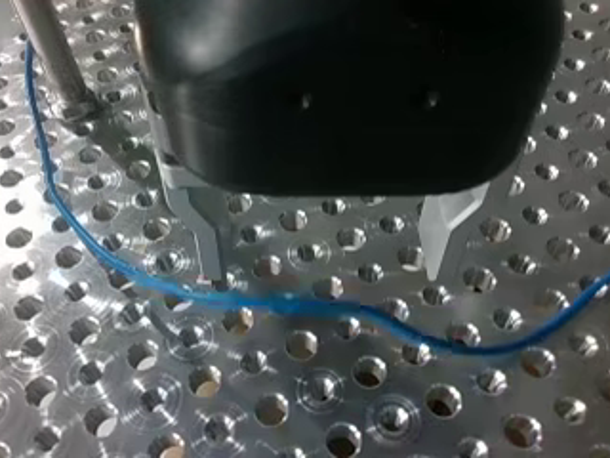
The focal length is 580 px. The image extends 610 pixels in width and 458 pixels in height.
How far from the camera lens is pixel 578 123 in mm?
212

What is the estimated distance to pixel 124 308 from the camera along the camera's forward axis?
0.172 meters

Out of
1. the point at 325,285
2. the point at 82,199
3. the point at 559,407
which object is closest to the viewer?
the point at 559,407

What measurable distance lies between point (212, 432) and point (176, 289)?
1.81 inches

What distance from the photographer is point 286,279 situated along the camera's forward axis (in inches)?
6.92

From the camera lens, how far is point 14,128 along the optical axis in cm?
22.1

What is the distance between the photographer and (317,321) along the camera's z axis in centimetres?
16.7

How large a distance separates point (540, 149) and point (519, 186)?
2.0 centimetres

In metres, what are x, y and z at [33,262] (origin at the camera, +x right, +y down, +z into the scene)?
(-0.087, 0.011, 0.183)

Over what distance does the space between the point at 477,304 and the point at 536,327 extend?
17 millimetres

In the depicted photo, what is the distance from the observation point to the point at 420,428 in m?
0.148

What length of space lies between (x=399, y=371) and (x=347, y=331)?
1.8 centimetres

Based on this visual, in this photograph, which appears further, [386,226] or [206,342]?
[386,226]

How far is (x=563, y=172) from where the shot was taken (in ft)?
0.648

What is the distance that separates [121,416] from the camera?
0.152m

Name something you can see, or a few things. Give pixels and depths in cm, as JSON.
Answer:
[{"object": "upright post", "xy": [52, 58], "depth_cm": 20.0}]

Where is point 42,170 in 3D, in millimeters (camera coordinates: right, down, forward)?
(-95, -21, 207)

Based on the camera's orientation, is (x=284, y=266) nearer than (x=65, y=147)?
Yes
